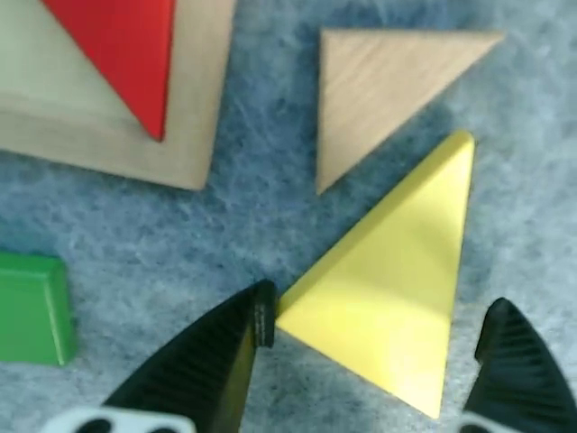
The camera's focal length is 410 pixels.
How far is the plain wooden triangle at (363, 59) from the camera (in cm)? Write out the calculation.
Real span ≈ 2.2 cm
Endpoints: (337, 29), (411, 115)
Apparent span = √((411 − 337)² + (115 − 29)²) = 113 px
Depth = focal length × real span ÷ apparent span = 410 × 2.2 ÷ 113 = 8.0 cm
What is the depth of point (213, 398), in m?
0.08
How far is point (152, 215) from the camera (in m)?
0.10
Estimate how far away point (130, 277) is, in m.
0.11
